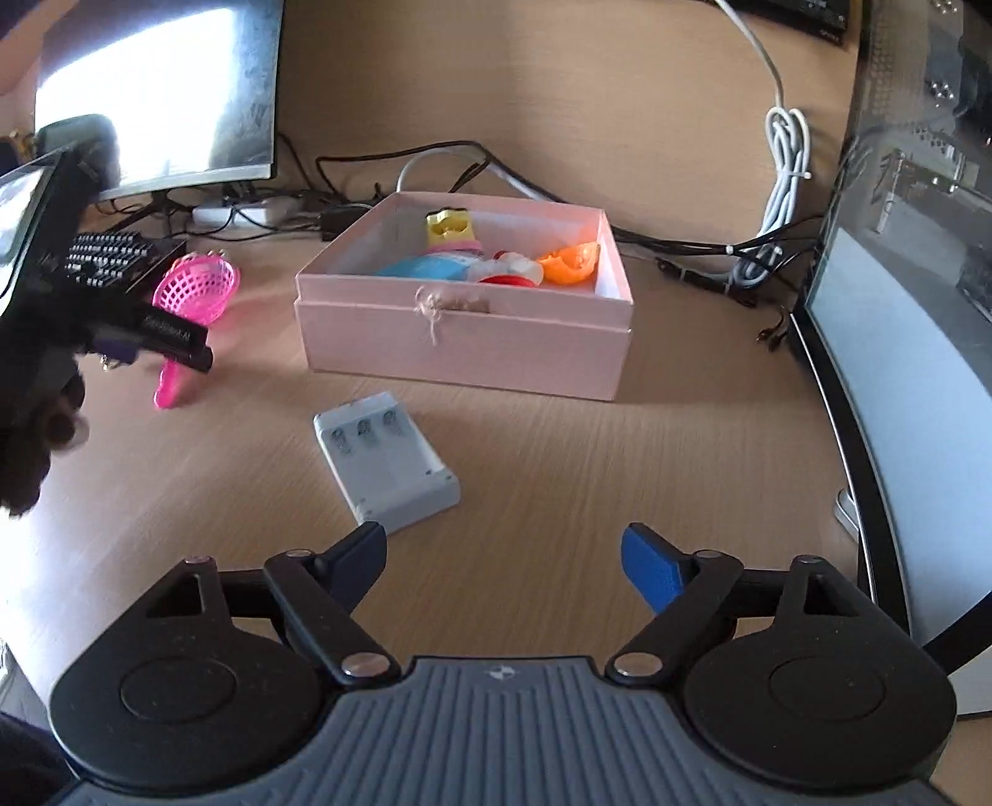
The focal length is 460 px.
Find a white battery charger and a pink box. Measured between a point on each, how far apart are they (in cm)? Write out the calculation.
White battery charger: pixel (385, 459), depth ≈ 21.4 cm
Pink box: pixel (459, 348), depth ≈ 26.1 cm
Offset in the image plane ≈ 6.8 cm
Depth offset = 26.1 - 21.4 = 4.7 cm
Total distance = sqrt(offset in the image plane^2 + depth offset^2) = sqrt(6.8^2 + 4.7^2) = 8.3 cm
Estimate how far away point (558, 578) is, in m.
0.19
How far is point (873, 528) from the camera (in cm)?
17.0
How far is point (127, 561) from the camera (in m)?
0.17
